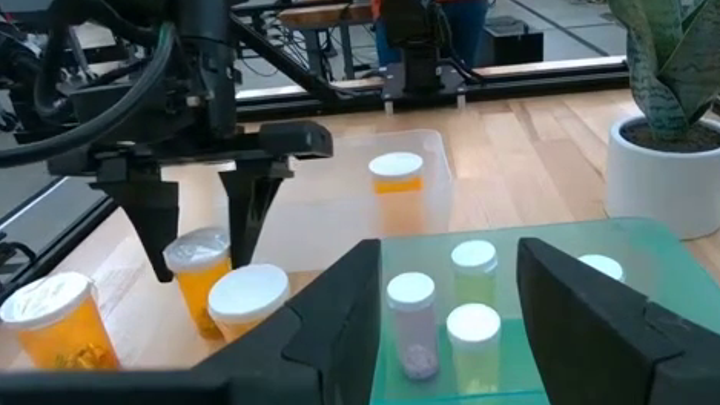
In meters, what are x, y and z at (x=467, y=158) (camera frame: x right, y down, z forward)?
(0.122, -0.049, 0.551)

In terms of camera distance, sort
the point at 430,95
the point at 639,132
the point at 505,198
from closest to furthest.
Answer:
the point at 639,132 → the point at 505,198 → the point at 430,95

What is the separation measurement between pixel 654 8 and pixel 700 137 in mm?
114

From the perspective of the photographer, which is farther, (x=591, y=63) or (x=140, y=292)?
(x=591, y=63)

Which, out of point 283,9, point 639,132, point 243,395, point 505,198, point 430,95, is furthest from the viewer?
point 283,9

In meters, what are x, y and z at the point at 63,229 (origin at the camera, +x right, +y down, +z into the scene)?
(-0.295, 0.026, 0.530)

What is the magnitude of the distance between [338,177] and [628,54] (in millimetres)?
298

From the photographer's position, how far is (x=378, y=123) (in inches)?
27.24

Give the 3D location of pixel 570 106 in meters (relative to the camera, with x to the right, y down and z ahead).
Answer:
(0.288, -0.131, 0.651)

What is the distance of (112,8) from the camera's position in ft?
0.902

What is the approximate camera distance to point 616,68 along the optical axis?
28.05 inches

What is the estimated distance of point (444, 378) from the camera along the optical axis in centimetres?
28.4

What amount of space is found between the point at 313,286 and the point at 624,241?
25.3 centimetres

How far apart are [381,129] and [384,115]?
47mm

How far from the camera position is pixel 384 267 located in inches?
12.02

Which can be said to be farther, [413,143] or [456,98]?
[456,98]

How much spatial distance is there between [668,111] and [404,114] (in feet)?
1.303

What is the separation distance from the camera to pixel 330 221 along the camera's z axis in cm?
44.8

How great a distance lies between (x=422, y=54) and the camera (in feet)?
2.282

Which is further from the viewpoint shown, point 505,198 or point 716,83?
point 505,198

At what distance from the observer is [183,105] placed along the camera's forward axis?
1.012ft

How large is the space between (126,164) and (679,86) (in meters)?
0.376

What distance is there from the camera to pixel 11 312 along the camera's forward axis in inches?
11.95
